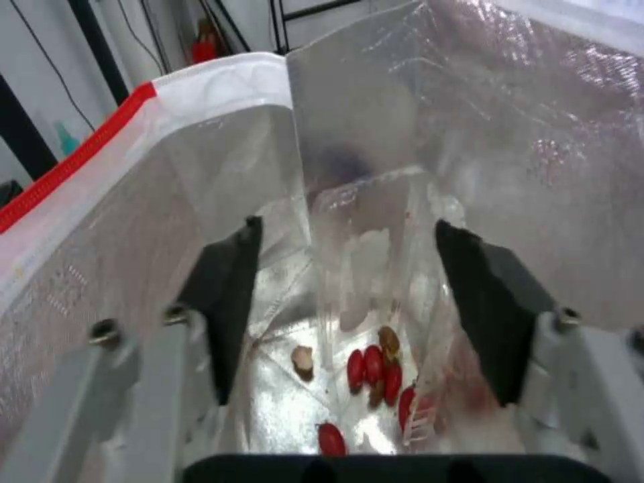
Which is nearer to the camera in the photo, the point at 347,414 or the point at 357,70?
the point at 357,70

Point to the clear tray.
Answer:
(375, 270)

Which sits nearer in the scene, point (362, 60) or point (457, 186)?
point (362, 60)

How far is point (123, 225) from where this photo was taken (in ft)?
0.69

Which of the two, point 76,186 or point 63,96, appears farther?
point 63,96

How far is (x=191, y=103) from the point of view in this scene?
0.21 metres

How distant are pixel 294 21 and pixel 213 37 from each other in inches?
23.79

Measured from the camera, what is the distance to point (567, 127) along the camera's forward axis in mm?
210

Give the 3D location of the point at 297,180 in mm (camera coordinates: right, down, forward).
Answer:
(-23, -40, 276)

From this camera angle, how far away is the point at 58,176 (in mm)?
174

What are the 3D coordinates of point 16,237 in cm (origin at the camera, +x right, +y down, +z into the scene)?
(-15.5, -0.3, 16.5)

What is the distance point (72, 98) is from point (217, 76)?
44.10 inches

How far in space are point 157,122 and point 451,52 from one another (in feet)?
0.68

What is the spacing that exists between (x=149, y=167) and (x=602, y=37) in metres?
0.27

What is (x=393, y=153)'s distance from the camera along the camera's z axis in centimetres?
28.3

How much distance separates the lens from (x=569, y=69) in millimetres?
198

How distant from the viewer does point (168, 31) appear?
1.84 m

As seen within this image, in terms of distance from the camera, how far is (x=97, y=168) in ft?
0.62
